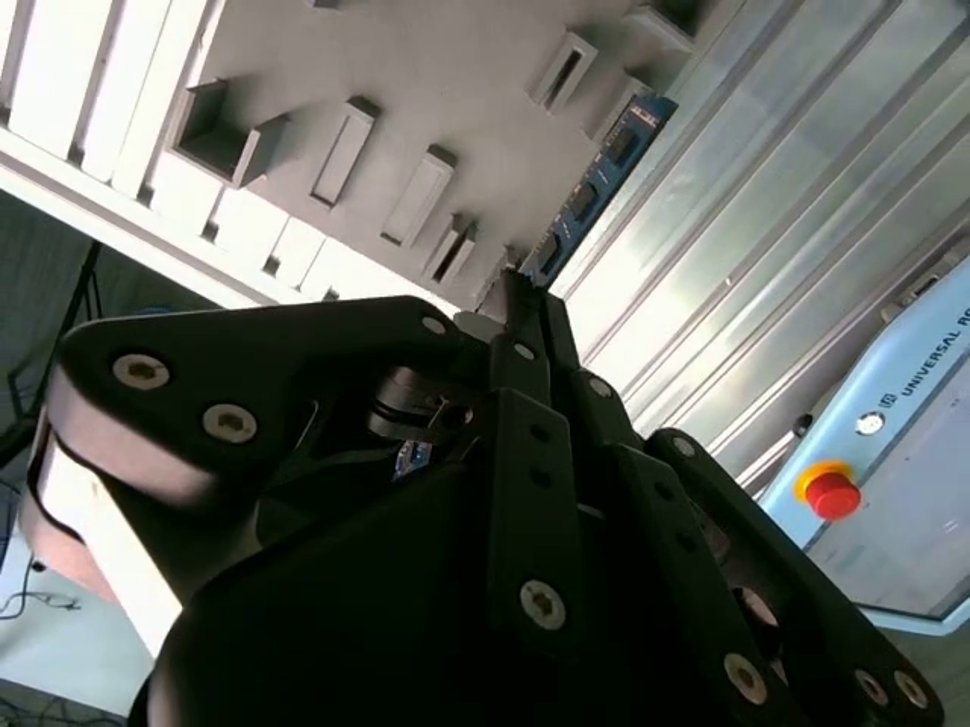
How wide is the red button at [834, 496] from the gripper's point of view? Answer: It measures about 0.030 m.
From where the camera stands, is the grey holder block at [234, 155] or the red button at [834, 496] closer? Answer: The grey holder block, it seems.
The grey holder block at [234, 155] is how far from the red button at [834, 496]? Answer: Around 0.394 m, point to point.
